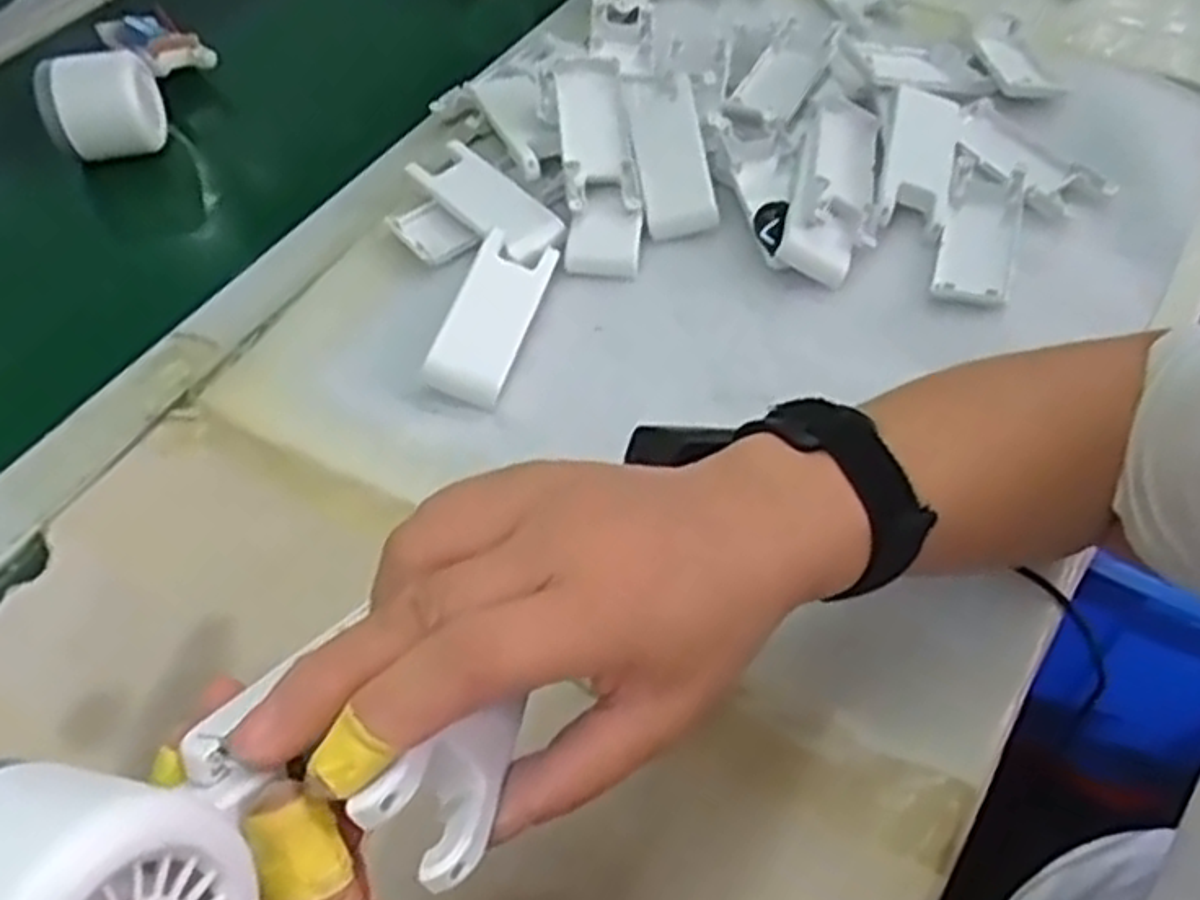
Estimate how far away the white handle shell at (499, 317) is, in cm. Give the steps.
Opposite edges: (502, 230), (433, 389)
True size ≈ 8.9 cm
Size in pixels = √((502 - 433)² + (389 - 230)²) = 173 px
Focal length ≈ 1020 px
Depth = focal length × true size / size in pixels = 1020 × 8.9 / 173 = 52.5 cm
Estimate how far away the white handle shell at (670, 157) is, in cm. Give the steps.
Opposite edges: (655, 77), (685, 236)
True size ≈ 9.4 cm
Size in pixels = √((685 - 655)² + (236 - 77)²) = 162 px
Depth = focal length × true size / size in pixels = 1020 × 9.4 / 162 = 59.2 cm
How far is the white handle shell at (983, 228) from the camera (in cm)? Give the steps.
Opposite edges: (970, 152), (942, 299)
True size ≈ 8.2 cm
Size in pixels = √((970 - 942)² + (299 - 152)²) = 150 px
Depth = focal length × true size / size in pixels = 1020 × 8.2 / 150 = 55.8 cm
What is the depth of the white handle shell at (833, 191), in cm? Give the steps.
Opposite edges: (855, 103), (811, 279)
True size ≈ 10.2 cm
Size in pixels = √((855 - 811)² + (279 - 103)²) = 181 px
Depth = focal length × true size / size in pixels = 1020 × 10.2 / 181 = 57.5 cm
